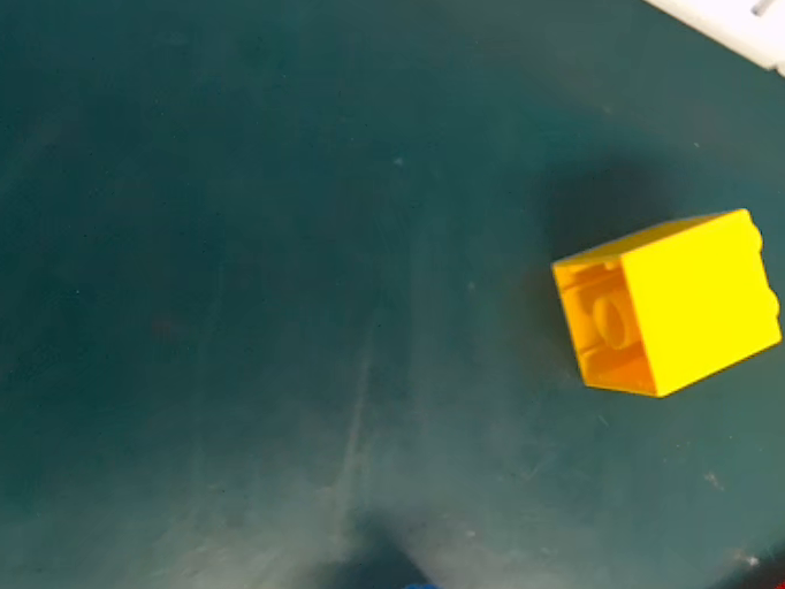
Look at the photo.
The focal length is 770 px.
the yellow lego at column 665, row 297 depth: 18.0cm
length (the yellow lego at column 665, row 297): 4.9cm
